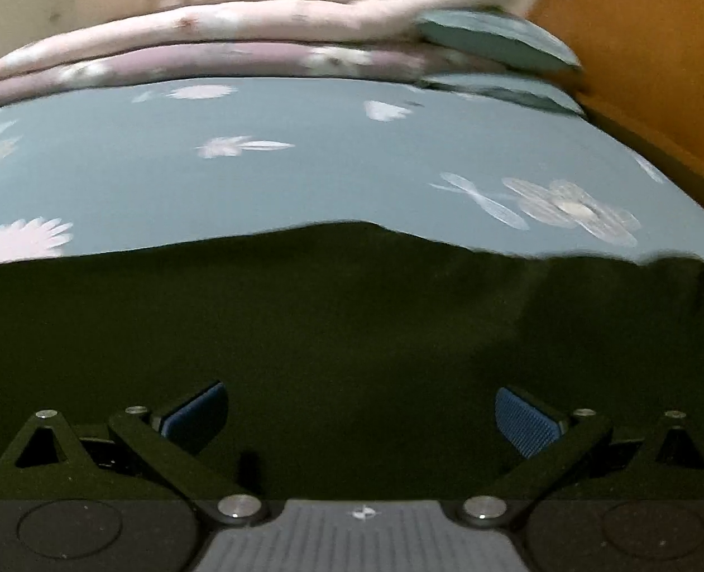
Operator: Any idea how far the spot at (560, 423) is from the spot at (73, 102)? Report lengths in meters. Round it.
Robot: That's roughly 1.13 m.
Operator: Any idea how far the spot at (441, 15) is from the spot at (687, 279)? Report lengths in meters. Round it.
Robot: That's roughly 0.90 m.
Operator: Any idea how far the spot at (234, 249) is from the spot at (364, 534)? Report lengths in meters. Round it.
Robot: That's roughly 0.24 m.
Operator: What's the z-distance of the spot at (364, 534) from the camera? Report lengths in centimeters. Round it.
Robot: I'd estimate 5 cm.
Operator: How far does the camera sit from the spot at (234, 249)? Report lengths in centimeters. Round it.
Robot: The depth is 27 cm.
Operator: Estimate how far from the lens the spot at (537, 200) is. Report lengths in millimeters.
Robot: The spot at (537, 200) sits about 420 mm away.
